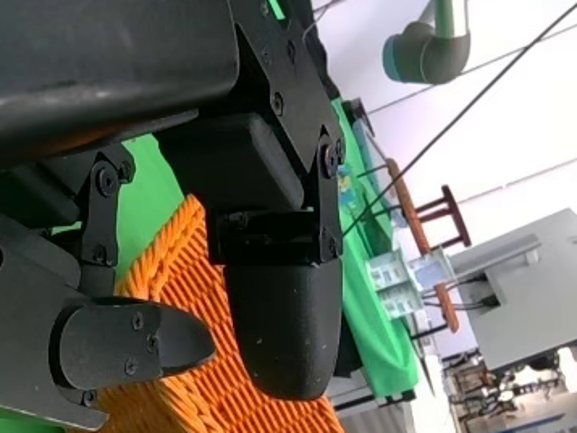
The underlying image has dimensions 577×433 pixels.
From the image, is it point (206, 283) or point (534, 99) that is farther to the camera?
point (534, 99)

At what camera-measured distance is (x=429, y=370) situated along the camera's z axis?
4.886 ft

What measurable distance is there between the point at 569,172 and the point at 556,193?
74mm

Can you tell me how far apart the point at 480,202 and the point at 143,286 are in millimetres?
1896

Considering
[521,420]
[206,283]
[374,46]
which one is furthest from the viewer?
[521,420]

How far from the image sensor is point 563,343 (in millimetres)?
1247

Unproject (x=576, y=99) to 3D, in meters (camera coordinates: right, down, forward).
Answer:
(0.852, -0.345, 1.940)

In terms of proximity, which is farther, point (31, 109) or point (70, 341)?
point (70, 341)

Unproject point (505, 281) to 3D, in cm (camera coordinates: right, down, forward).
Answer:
(49.8, 15.3, 147.5)

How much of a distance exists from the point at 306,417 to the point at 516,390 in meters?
5.332

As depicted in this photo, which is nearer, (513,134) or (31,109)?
(31,109)

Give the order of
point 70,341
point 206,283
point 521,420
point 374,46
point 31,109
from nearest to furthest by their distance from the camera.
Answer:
point 31,109
point 70,341
point 206,283
point 374,46
point 521,420

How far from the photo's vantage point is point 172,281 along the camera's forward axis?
1.388 ft

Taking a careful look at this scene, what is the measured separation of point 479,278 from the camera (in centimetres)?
153.1

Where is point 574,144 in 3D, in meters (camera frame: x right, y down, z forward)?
(0.865, -0.215, 1.973)

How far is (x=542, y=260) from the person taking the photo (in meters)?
1.480

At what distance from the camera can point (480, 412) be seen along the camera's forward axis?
5.354 m

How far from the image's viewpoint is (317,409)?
1.537ft

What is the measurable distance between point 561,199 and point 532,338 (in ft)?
2.873

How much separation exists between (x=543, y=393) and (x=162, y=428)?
564.1cm

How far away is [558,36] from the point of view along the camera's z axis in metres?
1.900

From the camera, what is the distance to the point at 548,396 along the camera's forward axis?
5.291m

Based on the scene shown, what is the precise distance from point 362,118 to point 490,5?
0.529m
